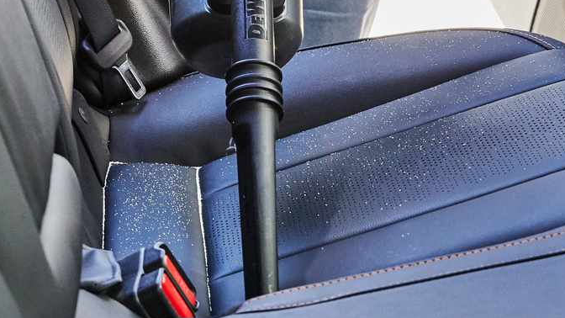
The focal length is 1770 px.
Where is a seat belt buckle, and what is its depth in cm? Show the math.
Pixel: (141, 281)
Opposite edges: (81, 261), (197, 301)
Size in the image = sqrt((197 - 81)**2 + (301 - 261)**2) = 123 px
Actual size ~ 9.4 cm
Depth = focal length * actual size / size in the image = 1770 * 9.4 / 123 = 135.3 cm
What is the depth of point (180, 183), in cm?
162.0
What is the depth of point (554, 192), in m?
1.45
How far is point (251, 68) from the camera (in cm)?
144.2
